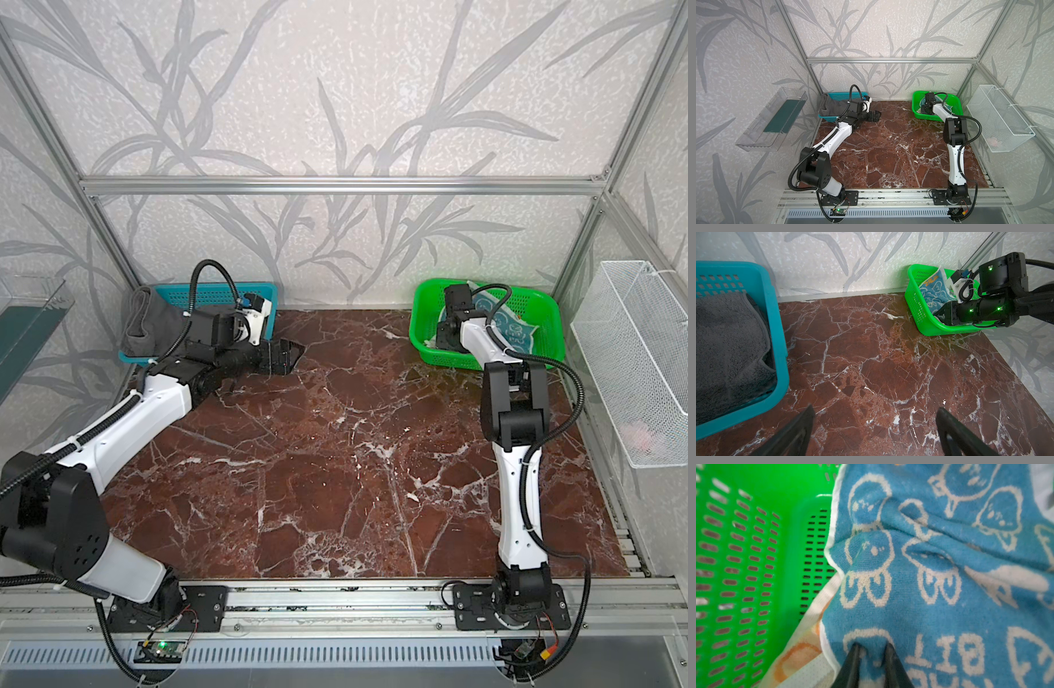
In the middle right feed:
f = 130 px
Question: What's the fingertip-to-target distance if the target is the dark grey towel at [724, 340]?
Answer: 30.4 centimeters

